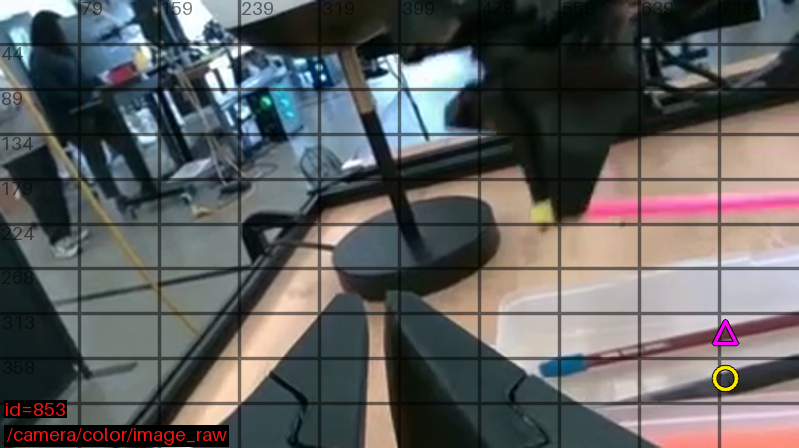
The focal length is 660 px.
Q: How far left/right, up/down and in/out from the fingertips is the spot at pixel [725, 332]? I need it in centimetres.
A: 22.6cm right, 14.1cm down, 22.4cm forward
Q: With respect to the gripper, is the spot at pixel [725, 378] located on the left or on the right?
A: Right
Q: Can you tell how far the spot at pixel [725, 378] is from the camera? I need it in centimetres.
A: Approx. 33.5cm
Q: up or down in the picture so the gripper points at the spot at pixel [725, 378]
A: Down
